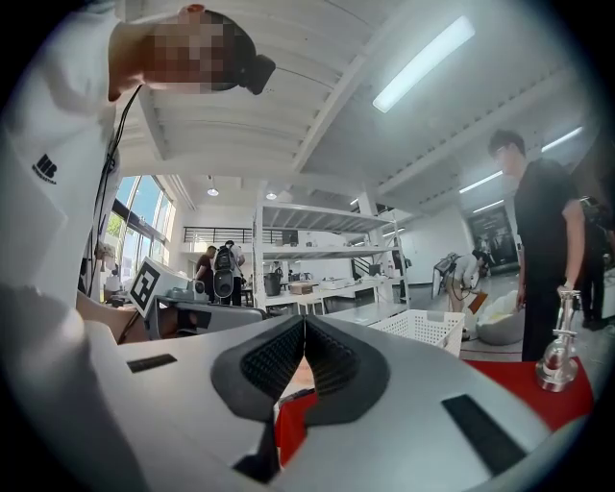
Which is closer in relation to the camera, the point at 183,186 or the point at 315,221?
the point at 315,221

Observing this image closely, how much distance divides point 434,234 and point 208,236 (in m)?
10.08

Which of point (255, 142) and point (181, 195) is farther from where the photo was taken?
point (181, 195)

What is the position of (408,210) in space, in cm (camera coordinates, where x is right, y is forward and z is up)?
(300.1, 363.5, 98.5)

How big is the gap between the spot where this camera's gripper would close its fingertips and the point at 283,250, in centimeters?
119.2

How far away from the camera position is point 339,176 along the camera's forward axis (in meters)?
2.53

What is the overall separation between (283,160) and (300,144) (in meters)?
0.38

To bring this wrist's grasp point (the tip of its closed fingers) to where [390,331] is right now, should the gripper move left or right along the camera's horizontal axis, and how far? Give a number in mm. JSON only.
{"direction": "right", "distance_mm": 356}

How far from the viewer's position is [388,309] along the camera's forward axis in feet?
5.72

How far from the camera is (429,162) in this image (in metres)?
1.87

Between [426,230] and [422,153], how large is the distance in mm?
3783

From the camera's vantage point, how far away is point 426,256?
454.2 centimetres

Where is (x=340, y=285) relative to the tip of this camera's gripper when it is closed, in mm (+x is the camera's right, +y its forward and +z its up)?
(376, 1367, -382)

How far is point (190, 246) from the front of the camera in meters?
6.27

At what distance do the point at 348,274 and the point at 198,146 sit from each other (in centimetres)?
498.3

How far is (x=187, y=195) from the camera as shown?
5.59 m

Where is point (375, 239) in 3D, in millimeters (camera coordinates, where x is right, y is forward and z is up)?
(1267, 2485, 91)

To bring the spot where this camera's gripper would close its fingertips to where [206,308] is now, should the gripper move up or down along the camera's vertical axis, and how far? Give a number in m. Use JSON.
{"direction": "down", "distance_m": 0.024}

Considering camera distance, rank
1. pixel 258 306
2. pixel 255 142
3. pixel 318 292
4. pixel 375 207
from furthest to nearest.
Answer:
pixel 375 207, pixel 255 142, pixel 318 292, pixel 258 306

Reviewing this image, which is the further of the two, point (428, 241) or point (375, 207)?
point (428, 241)

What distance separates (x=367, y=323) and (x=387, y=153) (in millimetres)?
2557

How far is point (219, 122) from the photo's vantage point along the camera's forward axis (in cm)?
128.7

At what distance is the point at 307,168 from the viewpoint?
88.81 inches

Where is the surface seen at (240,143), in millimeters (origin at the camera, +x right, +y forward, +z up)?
(-907, 1683, 1415)

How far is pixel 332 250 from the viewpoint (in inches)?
59.70

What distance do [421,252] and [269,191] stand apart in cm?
746.2

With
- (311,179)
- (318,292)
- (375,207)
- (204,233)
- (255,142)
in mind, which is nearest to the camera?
(318,292)
